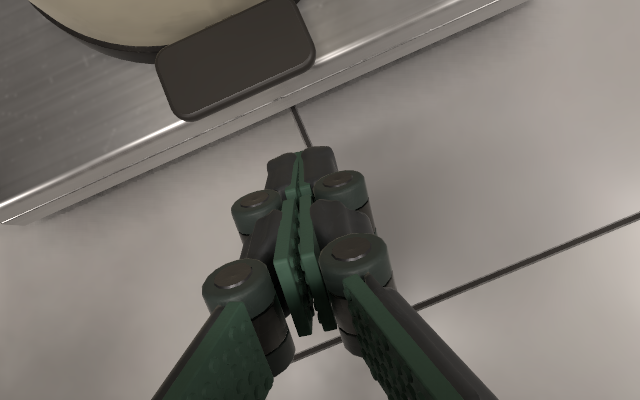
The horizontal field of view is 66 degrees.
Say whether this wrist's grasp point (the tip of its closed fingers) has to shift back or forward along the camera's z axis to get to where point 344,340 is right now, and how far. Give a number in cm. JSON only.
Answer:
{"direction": "back", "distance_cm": 5.4}

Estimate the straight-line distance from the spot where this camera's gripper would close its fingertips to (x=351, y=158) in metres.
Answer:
0.238

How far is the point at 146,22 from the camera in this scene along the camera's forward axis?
0.286m

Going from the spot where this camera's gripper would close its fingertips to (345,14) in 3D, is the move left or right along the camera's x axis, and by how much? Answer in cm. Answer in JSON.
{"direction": "right", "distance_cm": 2.2}

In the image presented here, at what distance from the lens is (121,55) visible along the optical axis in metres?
0.334

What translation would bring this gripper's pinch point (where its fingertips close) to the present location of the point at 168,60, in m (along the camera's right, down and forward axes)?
(-0.087, -0.085, 0.127)

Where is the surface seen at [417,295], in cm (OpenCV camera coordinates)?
(7.7, 7.6, 38.7)

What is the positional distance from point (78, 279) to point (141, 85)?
18.5 cm

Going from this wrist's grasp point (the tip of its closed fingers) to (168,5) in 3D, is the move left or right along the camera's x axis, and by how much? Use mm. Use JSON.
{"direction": "left", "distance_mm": 80}

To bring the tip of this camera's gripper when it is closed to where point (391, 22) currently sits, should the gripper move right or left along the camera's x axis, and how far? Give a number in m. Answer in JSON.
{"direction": "right", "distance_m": 0.053}

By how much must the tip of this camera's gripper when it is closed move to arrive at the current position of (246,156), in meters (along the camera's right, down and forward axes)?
(-0.058, -0.037, 0.244)

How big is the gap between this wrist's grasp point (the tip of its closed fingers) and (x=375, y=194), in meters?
0.234

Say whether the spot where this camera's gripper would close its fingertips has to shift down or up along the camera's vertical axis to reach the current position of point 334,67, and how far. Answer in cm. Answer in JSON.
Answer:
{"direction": "up", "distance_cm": 9.4}

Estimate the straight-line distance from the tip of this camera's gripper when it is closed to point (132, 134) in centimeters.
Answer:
21.8

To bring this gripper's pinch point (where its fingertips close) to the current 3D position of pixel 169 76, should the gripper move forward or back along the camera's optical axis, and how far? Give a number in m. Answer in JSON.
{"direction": "forward", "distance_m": 0.125}

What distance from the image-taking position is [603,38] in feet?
1.283

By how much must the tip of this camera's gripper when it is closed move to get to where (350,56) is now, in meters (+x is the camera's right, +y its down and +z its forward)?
(0.026, -0.099, 0.168)

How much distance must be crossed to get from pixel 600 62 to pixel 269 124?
27.1cm

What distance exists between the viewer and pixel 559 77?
15.43 inches

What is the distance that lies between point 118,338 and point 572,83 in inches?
16.77
